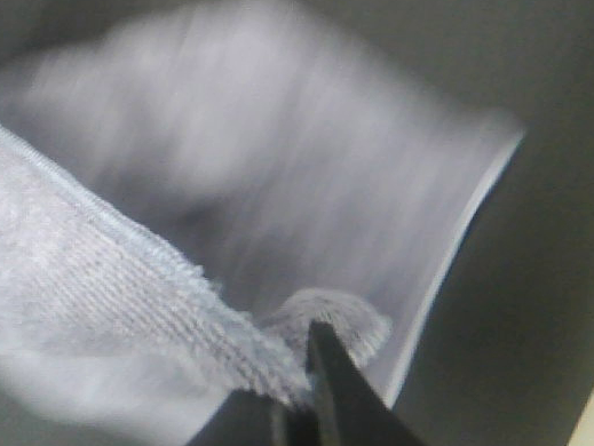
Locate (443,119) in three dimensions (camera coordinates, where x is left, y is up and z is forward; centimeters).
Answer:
(-8.3, 5.9, 32.4)

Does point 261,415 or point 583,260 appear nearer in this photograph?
point 261,415

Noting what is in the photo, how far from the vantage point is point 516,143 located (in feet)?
1.057

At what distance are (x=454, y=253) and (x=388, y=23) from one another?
13.6 centimetres

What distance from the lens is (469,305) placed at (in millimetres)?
315

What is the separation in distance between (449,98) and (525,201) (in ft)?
0.235

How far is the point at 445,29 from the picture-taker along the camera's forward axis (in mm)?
327

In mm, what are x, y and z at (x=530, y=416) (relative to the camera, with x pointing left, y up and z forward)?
(-125, -103, 309)

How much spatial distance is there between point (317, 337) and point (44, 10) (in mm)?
309

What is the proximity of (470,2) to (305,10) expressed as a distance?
9.4cm

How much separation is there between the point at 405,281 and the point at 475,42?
14.1cm

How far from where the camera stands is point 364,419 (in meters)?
0.082

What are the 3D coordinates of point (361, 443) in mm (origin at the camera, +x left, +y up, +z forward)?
(-8, -29, 75)

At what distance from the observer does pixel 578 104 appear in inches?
12.71

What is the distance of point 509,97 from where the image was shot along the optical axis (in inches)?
12.75

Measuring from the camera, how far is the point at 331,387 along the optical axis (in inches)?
3.55

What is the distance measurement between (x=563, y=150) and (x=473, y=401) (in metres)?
0.147

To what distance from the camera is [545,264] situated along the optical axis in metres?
0.316

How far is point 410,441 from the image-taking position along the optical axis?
0.245 ft

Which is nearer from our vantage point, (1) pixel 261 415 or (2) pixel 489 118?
(1) pixel 261 415

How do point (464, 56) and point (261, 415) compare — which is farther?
point (464, 56)
